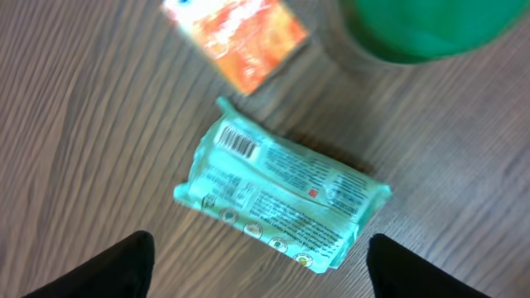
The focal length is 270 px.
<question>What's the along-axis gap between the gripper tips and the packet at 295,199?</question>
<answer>About 7.2 cm along the axis.</answer>
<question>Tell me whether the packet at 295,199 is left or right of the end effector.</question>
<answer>Right, that's it.</answer>
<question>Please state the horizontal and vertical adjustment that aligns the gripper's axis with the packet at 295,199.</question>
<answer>You'd move 2.1 cm to the right and 3.1 cm down.</answer>
